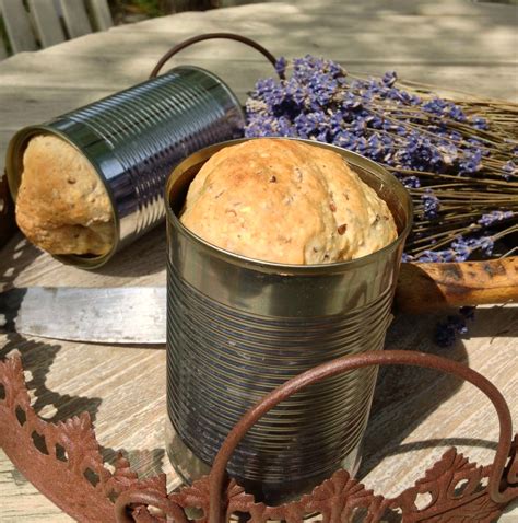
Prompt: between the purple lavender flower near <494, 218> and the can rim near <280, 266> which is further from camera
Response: the purple lavender flower

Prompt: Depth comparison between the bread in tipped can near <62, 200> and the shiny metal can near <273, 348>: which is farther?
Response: the bread in tipped can

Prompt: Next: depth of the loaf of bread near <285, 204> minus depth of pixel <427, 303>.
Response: about -101 mm

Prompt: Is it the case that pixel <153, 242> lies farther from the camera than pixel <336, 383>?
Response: yes

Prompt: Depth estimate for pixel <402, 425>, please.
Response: about 452 mm

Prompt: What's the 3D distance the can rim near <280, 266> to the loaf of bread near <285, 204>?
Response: about 30 mm

